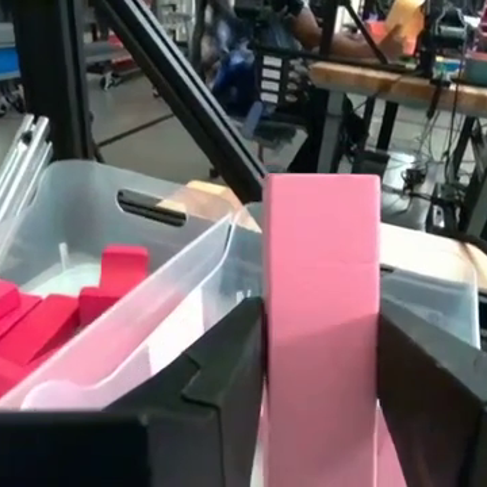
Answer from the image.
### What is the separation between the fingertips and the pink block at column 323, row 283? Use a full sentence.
Right now, the pink block at column 323, row 283 is 19 mm from the gripper tips.

